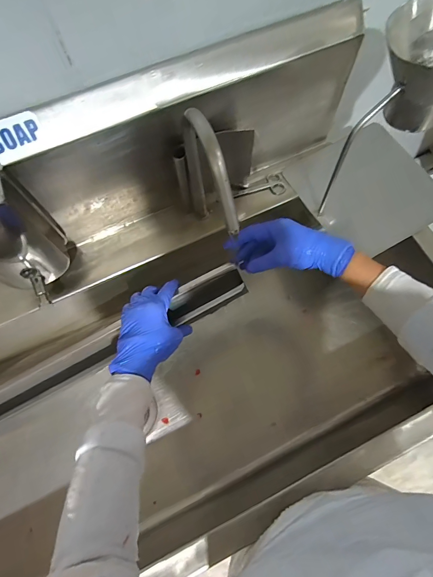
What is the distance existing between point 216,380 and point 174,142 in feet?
2.463

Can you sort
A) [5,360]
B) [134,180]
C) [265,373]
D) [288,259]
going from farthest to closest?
1. [265,373]
2. [5,360]
3. [134,180]
4. [288,259]

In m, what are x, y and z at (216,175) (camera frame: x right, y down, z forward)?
(0.000, -0.137, 0.395)

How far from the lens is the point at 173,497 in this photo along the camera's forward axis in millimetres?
923

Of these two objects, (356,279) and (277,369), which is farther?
(277,369)

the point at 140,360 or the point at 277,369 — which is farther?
the point at 277,369

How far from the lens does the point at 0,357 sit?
0.780 meters

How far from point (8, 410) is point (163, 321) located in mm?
550

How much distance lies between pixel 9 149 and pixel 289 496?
61.2 centimetres

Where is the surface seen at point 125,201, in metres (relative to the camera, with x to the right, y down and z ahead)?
(-0.163, -0.154, 0.582)

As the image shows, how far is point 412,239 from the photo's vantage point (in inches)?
24.51

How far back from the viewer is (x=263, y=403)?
1.035m

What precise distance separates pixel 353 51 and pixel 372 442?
2.005 ft

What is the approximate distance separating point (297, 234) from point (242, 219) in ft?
0.785

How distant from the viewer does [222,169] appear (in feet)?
1.283

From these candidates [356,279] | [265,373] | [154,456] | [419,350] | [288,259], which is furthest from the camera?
[265,373]

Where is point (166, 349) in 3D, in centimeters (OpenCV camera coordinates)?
(-6.9, 8.5, 45.3)

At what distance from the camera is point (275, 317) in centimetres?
102.6

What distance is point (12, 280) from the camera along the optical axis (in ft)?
1.670

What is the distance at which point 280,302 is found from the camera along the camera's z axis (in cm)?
101.8

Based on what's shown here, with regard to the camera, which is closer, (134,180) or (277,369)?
(134,180)

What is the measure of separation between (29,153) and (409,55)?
51.5cm

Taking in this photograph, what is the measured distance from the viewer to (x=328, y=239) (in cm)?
45.5
